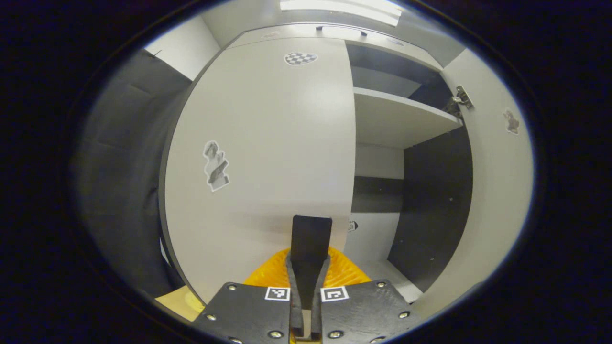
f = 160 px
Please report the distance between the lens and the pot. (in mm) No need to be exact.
This image doesn't seem to have a pot in it.
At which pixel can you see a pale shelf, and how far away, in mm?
(397, 119), 250 mm
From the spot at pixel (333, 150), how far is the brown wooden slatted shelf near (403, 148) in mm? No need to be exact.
I can't tell, because I don't see any brown wooden slatted shelf.
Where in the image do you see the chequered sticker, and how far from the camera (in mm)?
(300, 58), 171 mm
